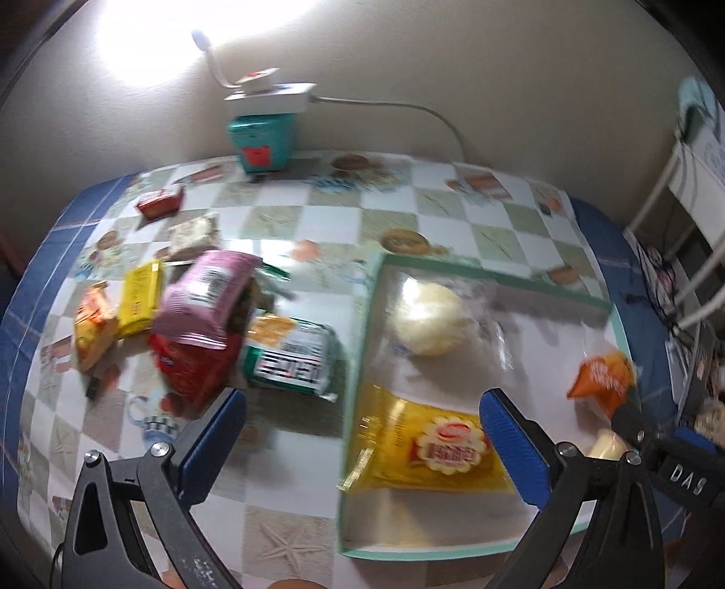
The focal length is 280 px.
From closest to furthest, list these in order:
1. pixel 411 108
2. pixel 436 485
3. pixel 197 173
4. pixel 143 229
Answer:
pixel 436 485 < pixel 143 229 < pixel 411 108 < pixel 197 173

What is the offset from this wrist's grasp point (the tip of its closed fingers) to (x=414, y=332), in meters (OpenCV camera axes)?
(0.038, -0.020, 0.062)

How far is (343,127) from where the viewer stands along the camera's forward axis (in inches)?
13.64

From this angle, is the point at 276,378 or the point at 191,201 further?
the point at 191,201

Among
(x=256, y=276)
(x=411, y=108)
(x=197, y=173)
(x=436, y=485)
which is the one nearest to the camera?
(x=436, y=485)

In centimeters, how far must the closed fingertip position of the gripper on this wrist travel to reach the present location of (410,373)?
8.5

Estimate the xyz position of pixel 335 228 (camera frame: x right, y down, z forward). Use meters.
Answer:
(-0.027, -0.089, 0.286)

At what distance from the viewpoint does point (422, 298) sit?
20.0cm

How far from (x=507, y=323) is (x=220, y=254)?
256 millimetres

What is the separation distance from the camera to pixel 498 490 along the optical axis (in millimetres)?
134

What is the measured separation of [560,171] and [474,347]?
428 millimetres

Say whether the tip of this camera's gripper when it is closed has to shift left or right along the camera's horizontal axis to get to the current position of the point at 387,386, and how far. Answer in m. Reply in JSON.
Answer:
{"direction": "right", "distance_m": 0.020}

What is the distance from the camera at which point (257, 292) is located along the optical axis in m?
0.23

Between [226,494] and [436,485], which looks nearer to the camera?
[436,485]

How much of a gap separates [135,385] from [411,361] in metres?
0.24

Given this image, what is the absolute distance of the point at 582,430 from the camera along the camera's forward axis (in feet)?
0.59

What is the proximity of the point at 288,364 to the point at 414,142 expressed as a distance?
0.37 meters

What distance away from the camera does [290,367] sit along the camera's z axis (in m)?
0.18

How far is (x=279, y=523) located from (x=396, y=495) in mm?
84

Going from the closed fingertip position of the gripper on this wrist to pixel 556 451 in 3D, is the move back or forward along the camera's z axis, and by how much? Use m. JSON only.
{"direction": "back", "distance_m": 0.069}

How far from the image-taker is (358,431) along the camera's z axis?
161 mm

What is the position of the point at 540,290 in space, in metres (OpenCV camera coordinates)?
(0.177, -0.021, 0.233)

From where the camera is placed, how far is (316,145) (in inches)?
14.68

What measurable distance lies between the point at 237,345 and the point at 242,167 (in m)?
0.29

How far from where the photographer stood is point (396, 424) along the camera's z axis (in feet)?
0.49

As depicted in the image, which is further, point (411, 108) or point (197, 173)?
point (197, 173)

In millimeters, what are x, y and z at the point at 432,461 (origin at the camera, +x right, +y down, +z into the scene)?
(39, 83, 135)
